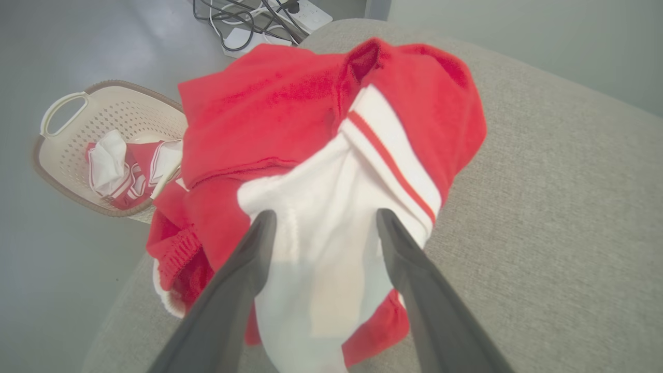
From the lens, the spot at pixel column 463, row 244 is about 6.8 inches away.
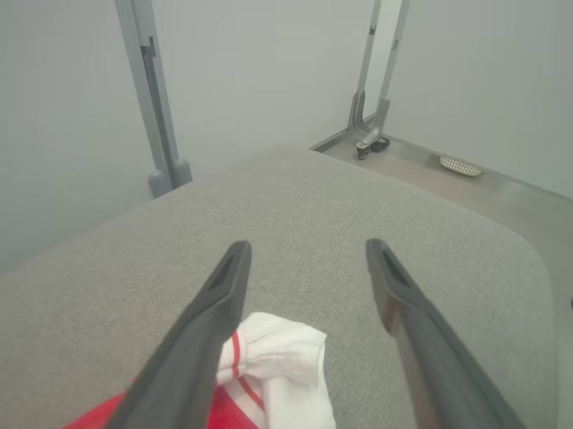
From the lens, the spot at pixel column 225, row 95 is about 31.2 inches away.
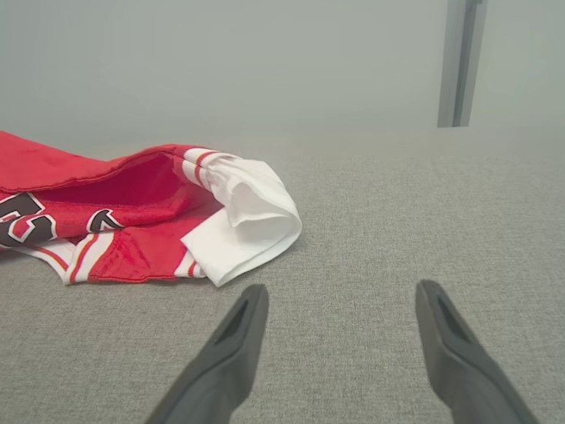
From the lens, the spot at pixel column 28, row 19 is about 31.2 inches away.
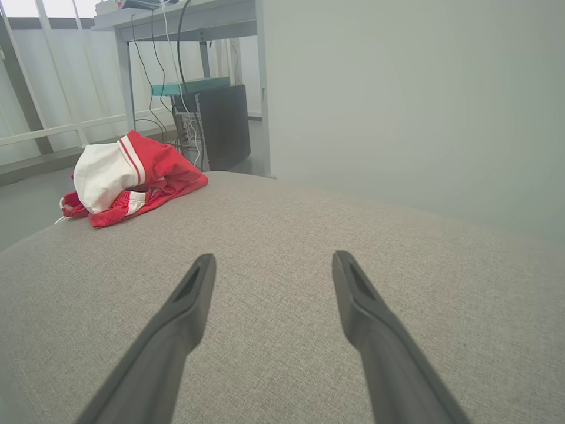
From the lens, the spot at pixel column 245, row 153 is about 84.8 inches away.
